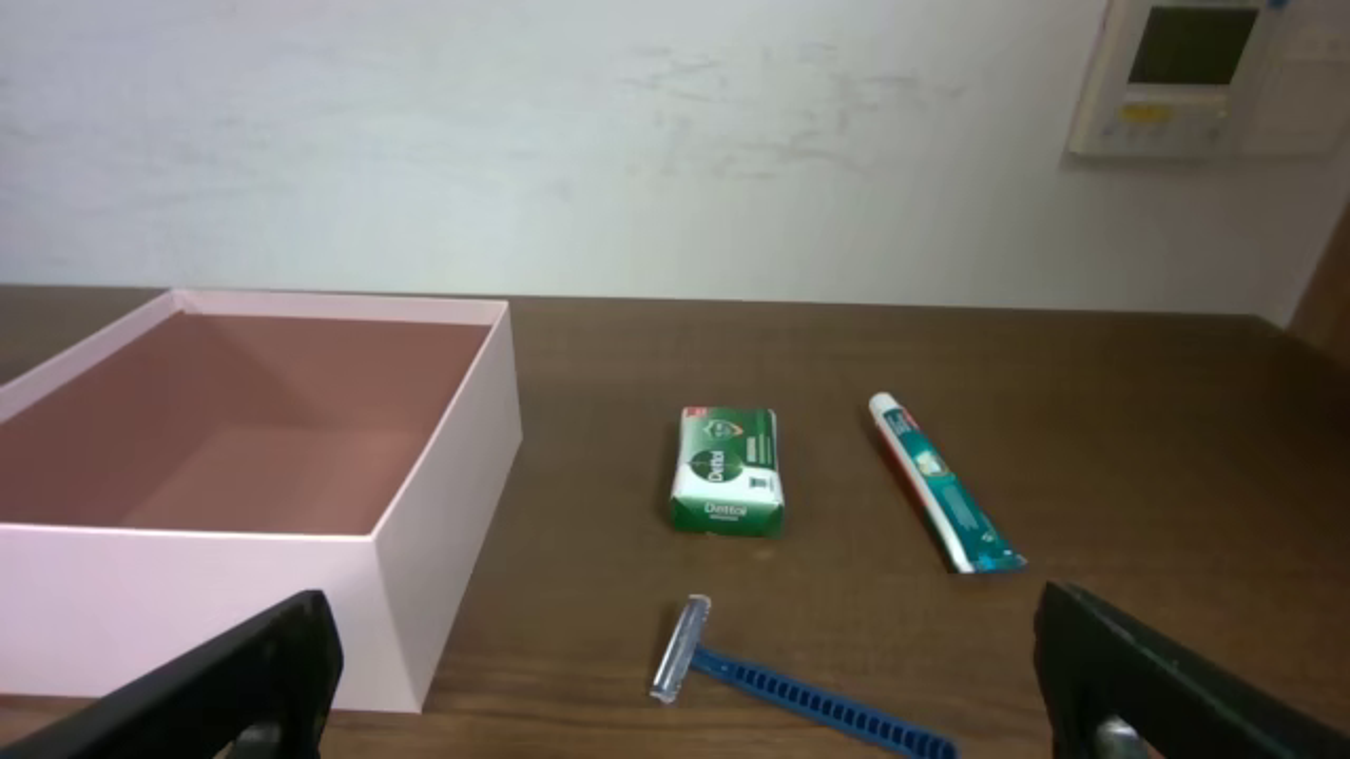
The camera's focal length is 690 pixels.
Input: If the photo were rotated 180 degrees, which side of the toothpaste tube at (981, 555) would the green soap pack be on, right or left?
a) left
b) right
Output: b
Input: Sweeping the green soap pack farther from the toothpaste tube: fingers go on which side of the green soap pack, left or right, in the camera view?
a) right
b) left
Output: a
